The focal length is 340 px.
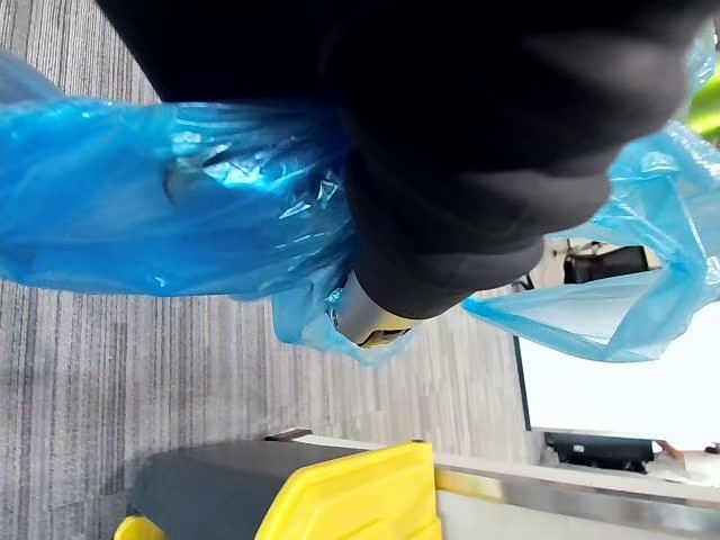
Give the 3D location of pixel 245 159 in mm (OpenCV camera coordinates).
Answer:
(-30, -29, 83)

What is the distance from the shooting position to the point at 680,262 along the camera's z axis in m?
0.099

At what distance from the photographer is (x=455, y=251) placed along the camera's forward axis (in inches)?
2.95

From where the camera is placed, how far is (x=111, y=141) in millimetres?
75

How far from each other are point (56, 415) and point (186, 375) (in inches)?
7.17

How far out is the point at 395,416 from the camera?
109.8 cm

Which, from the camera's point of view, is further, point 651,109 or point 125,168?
point 125,168

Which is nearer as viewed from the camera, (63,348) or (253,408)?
(63,348)

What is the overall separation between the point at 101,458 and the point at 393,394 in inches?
30.14

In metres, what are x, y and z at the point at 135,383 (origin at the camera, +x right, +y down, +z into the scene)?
(-0.387, 0.170, 0.567)

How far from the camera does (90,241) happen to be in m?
0.096

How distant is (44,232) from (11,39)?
27.75 inches

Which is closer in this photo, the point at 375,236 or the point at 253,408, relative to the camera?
the point at 375,236

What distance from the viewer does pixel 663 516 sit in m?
0.373

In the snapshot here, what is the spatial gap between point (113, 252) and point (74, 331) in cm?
56.4

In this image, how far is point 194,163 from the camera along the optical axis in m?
0.081

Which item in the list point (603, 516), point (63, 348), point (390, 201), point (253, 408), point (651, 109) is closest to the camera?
point (651, 109)

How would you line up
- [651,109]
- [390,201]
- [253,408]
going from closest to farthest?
[651,109] < [390,201] < [253,408]

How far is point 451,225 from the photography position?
0.227 ft

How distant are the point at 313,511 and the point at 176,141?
1.118 feet

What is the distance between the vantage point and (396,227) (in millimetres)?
78

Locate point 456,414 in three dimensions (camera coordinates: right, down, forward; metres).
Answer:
(0.367, 0.566, 1.439)
